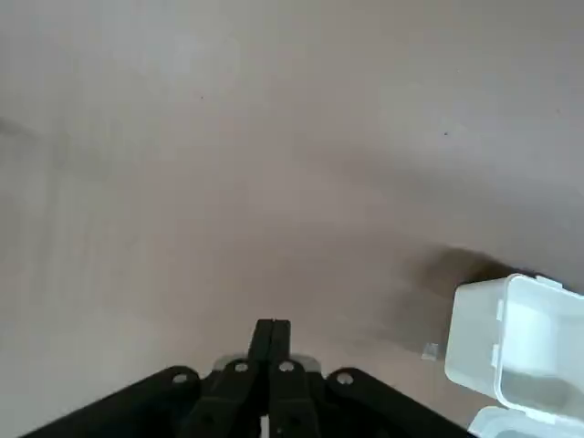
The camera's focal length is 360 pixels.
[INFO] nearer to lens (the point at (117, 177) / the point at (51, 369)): point at (117, 177)
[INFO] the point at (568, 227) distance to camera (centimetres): 48.4
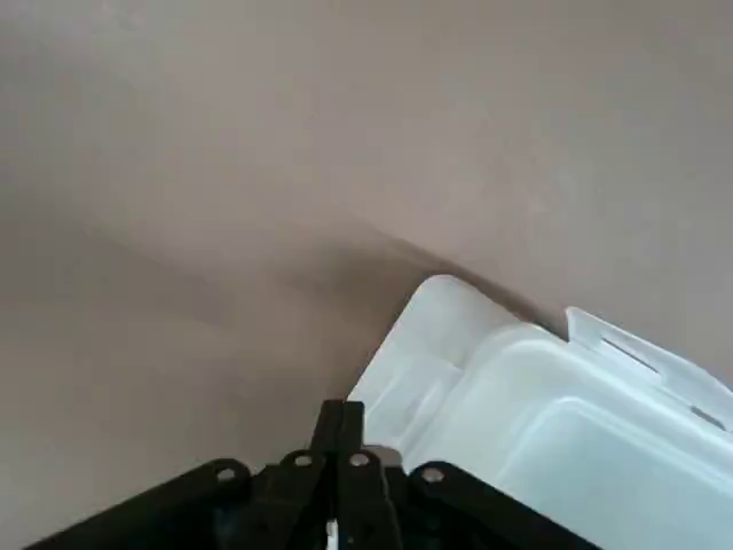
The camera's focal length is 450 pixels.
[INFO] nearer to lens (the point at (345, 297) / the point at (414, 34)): point at (414, 34)
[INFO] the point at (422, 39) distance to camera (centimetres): 22.8
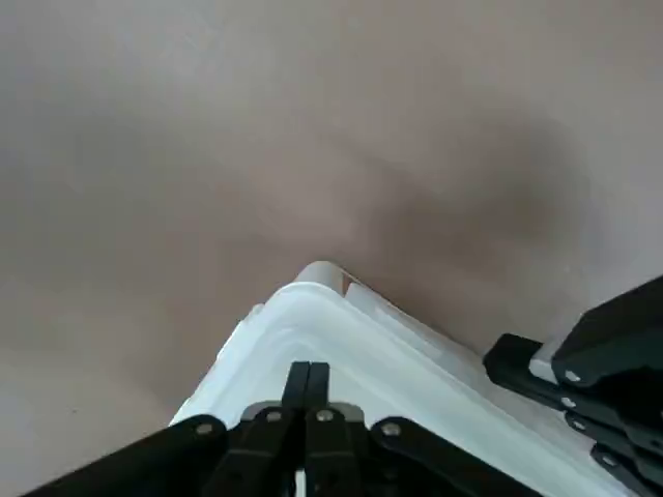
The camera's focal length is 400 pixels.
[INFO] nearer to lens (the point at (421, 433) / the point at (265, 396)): point at (421, 433)
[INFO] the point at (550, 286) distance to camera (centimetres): 28.1
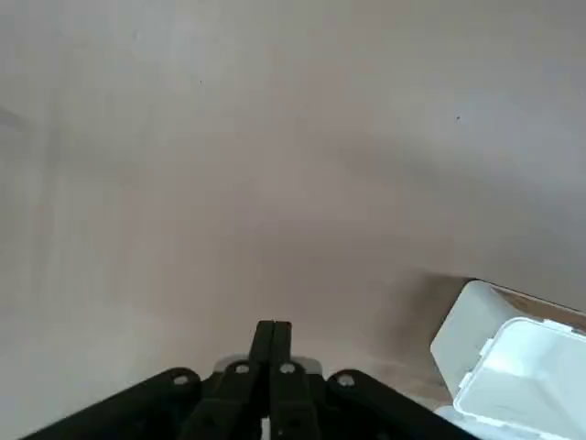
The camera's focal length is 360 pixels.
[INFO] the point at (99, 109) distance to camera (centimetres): 40.4
